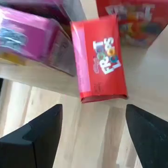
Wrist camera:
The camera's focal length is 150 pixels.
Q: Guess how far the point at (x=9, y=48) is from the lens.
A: 140 mm
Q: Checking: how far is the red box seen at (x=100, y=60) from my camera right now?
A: 119 mm
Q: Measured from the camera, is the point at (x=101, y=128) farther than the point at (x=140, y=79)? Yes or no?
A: Yes
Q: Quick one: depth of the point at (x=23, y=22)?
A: 137 mm
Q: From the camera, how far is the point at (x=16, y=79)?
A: 276 mm
